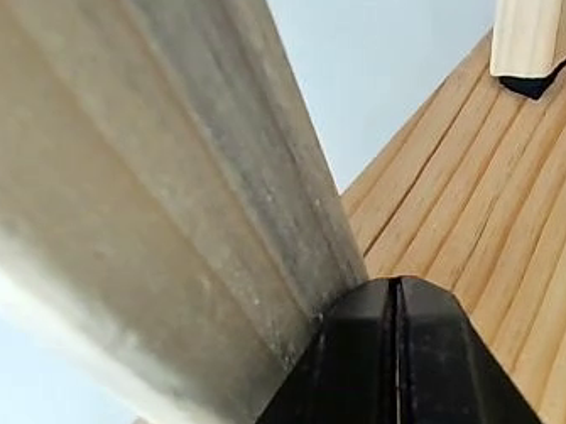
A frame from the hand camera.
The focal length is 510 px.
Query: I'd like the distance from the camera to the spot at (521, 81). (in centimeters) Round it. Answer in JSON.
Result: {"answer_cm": 17}
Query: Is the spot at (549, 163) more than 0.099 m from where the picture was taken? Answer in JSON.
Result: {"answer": true}
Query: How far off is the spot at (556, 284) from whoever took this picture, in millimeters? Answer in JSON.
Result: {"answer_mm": 122}
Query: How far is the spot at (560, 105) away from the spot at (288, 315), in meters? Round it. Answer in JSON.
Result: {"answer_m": 0.15}
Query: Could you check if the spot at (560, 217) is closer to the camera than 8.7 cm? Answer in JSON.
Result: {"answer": false}
